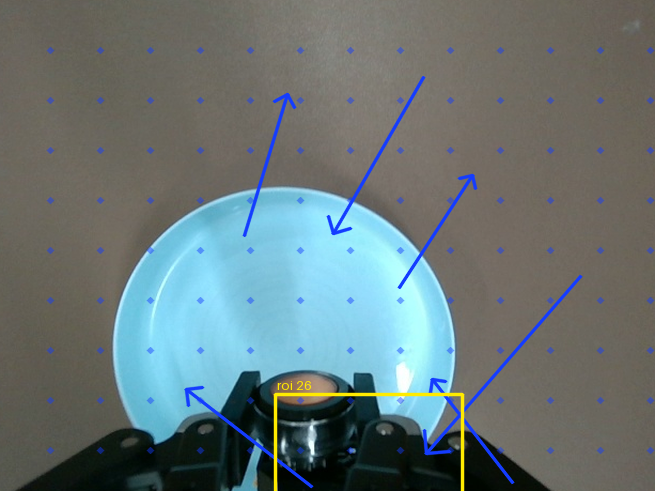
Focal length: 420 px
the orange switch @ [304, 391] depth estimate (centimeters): 14
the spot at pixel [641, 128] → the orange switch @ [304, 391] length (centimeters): 24
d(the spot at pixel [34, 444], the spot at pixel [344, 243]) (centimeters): 23
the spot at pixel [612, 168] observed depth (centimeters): 23
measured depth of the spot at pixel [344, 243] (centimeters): 23
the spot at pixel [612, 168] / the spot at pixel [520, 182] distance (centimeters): 5
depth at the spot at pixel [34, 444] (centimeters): 25
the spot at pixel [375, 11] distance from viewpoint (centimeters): 22
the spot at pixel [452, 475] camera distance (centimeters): 10
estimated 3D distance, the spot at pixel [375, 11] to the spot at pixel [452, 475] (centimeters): 22
